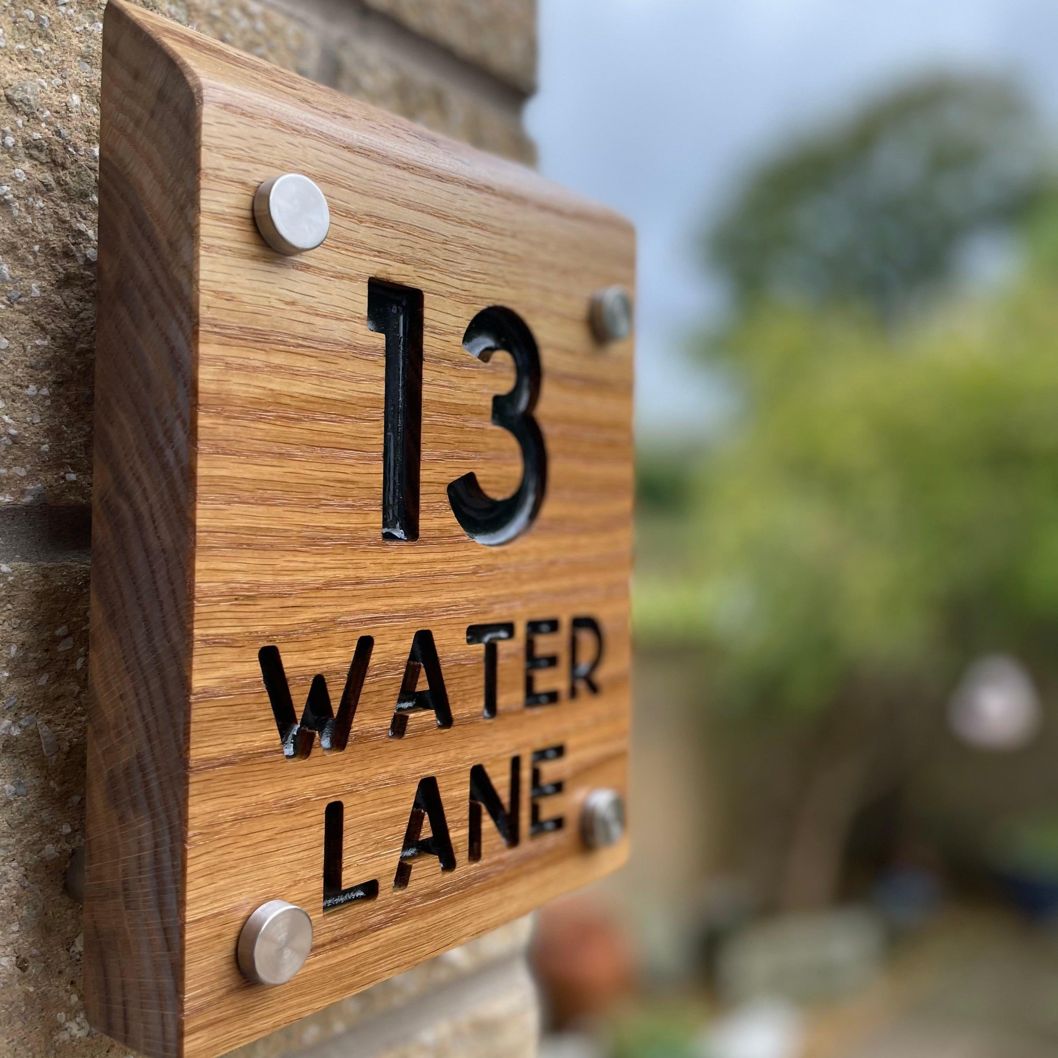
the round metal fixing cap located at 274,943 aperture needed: 0.8 inches.
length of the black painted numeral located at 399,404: 2.8 inches.
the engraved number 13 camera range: 16.0 inches.
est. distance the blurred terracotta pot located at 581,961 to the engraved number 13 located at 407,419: 105.5 inches.
